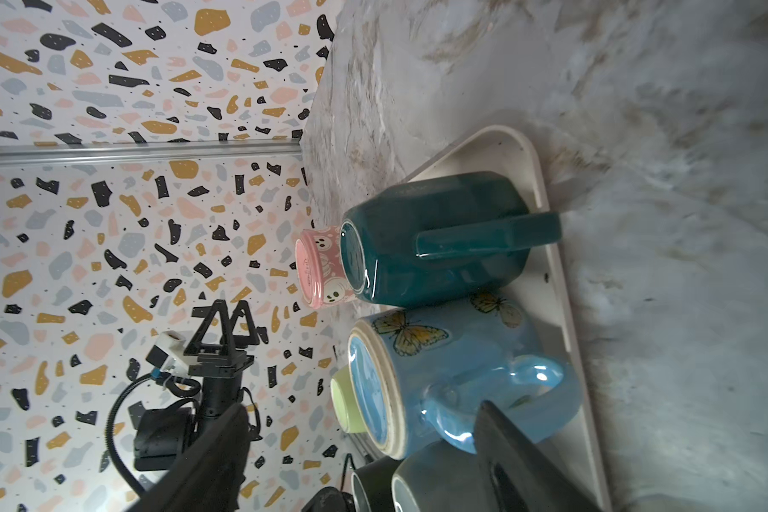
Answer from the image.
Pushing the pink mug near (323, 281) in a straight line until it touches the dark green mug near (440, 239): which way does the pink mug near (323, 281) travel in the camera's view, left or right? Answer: Right
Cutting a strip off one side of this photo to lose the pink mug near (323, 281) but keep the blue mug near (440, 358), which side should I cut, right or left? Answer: Left
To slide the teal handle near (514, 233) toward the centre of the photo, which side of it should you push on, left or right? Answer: Right
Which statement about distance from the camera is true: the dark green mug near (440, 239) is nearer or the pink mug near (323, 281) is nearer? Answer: The dark green mug is nearer
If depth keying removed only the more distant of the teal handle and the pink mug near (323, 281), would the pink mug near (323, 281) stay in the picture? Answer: No
